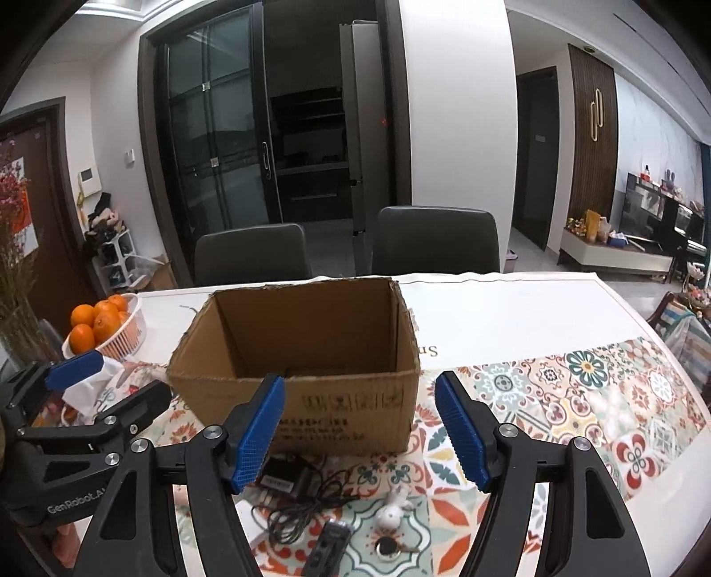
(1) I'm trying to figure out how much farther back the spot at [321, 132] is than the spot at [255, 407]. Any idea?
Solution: Around 8.8 feet
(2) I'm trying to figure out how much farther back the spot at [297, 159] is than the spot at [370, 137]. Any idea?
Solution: Around 5.2 feet
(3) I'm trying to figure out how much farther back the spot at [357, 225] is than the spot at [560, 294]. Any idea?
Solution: Around 3.8 feet
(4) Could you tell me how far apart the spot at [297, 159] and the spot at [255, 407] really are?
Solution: Around 11.3 feet
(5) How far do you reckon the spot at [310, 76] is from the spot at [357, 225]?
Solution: Around 7.5 feet
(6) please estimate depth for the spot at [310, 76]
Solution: Around 7.5 feet
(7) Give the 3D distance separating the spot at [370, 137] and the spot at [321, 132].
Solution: Around 6.2 feet
